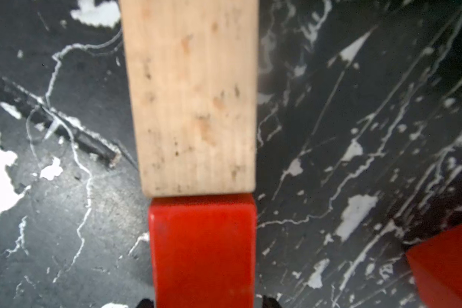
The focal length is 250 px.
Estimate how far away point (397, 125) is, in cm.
9.1
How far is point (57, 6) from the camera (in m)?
0.079
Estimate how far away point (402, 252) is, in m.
0.106
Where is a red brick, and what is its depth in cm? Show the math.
Position in the image: (202, 271)
Endpoints: (155, 292), (253, 287)
Span in pixels = sqrt((253 - 155)^2 + (292 - 287)^2) = 98 px
Real span ≈ 2.9 cm
Distance = focal length * real span / span in pixels = 250 * 2.9 / 98 = 7.4 cm
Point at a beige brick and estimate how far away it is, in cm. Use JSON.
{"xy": [194, 71], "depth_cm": 6.1}
